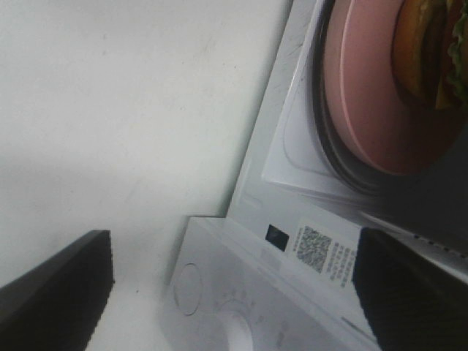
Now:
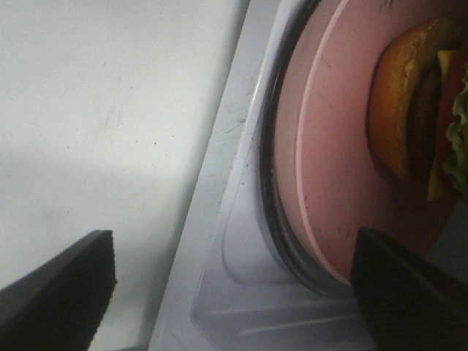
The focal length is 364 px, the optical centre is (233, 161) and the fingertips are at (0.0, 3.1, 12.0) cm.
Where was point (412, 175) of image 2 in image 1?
[424, 92]
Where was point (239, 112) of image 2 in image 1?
[298, 39]
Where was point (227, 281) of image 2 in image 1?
[286, 162]
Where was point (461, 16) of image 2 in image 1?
out of view
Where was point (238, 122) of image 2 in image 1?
[297, 46]
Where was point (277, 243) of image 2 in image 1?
[323, 145]
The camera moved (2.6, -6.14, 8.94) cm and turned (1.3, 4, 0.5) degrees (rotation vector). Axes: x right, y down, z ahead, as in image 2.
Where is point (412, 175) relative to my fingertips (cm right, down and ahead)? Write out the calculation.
Match in image 1: (424, 92)
Lens distortion: small
With the camera's turn undone = (424, 92) rotated by (-1.3, -4, -0.5) degrees = (391, 101)
Parallax in y = 101 - 175 = -74 px
Pixels from centre = 101 - 161 = -60 px
Depth = (focal length * move down - pixels from centre * move ahead) / parallax = (364 * (-6.14) - (-60) * 8.94) / (-74) = (-2234.96 - (-536.4)) / (-74) = -1698.56 / (-74) = 23.0 cm
Right of the camera = (x - centre x) * depth / focal length = (412 - 233) * 23.0 / 364 = 11.3 cm
Down from the camera = (y - centre y) * depth / focal length = (175 - 161) * 23.0 / 364 = 0.9 cm
Offset = (right, down, depth) - fingertips = (11.3, 0.9, 23.0) - (0.0, 3.1, 12.0) = (11.3, -2.2, 11.0) cm
Between the fingers? no
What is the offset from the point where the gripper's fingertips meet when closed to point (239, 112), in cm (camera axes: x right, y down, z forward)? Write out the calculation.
Match in image 1: (298, 39)
Lens distortion: small
With the camera's turn undone = (298, 39) rotated by (-1.3, -4, -0.5) degrees = (271, 49)
Parallax in y = 49 - 112 = -63 px
Pixels from centre = 49 - 161 = -112 px
Depth = (focal length * move down - pixels from centre * move ahead) / parallax = (364 * (-6.14) - (-112) * 8.94) / (-63) = (-2234.96 - (-1001.28)) / (-63) = -1233.68 / (-63) = 19.6 cm
Right of the camera = (x - centre x) * depth / focal length = (239 - 233) * 19.6 / 364 = 0.3 cm
Down from the camera = (y - centre y) * depth / focal length = (112 - 161) * 19.6 / 364 = -2.6 cm
Offset = (right, down, depth) - fingertips = (0.3, -2.6, 19.6) - (0.0, 3.1, 12.0) = (0.3, -5.7, 7.6) cm
Between the fingers? no
